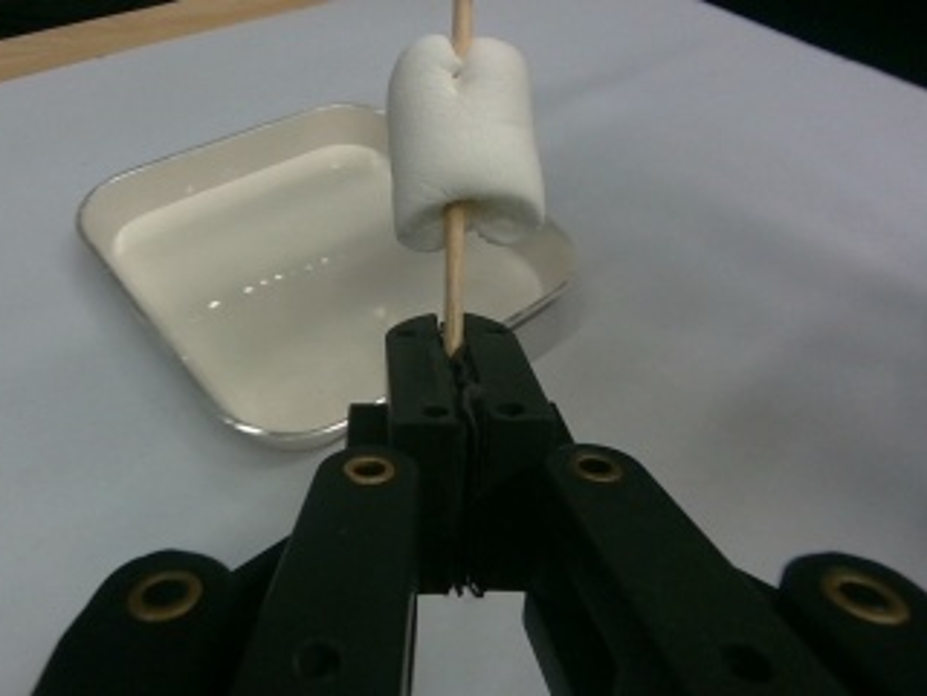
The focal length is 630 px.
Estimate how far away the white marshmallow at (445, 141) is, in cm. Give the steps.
Physical span ≈ 2.9 cm
Endpoints: (393, 145), (531, 136)
Apparent span = √((531 − 393)² + (145 − 136)²) = 138 px
Distance from the camera = focal length × physical span / apparent span = 630 × 2.9 / 138 = 13.2 cm
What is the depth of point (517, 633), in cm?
16.7
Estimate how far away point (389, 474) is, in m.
0.073
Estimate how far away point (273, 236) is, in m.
0.261
